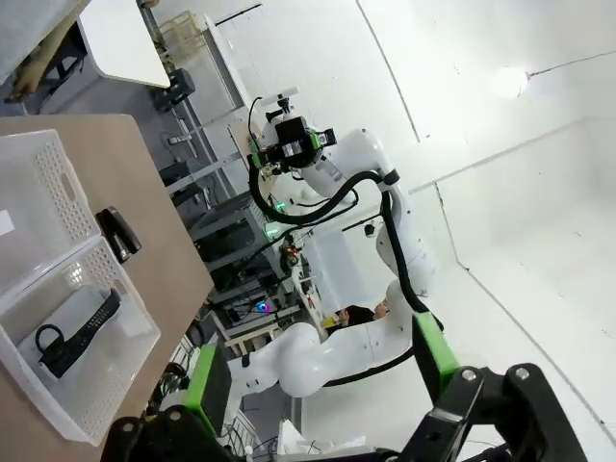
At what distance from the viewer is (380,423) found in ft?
9.260

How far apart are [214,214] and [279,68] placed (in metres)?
1.999

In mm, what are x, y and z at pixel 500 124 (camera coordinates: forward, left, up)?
(3834, -2432, 1421)

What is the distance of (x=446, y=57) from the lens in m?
3.555

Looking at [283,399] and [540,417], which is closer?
[540,417]

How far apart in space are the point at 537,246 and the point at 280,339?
4.308 m

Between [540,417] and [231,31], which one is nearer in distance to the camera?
[540,417]

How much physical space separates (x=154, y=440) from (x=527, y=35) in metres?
5.069

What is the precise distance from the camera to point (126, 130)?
86.7cm

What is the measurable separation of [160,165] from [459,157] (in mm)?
3426

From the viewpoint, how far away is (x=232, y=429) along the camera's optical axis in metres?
0.984

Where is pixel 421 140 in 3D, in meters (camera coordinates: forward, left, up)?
(3.972, -1.345, 1.163)

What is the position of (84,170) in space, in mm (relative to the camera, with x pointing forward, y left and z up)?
(635, 485, 141)

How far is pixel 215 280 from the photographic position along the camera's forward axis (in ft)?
9.212

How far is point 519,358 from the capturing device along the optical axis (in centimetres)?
268.5

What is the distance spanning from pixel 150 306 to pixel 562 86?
5222 millimetres

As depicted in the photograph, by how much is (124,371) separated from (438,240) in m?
4.465

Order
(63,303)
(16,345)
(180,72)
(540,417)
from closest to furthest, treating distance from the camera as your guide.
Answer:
(540,417) → (16,345) → (63,303) → (180,72)

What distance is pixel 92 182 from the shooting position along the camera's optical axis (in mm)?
656

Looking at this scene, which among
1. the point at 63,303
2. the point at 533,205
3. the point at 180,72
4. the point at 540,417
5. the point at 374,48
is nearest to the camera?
the point at 540,417

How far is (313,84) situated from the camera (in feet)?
12.299

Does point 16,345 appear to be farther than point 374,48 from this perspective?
No

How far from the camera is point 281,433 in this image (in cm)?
112.6
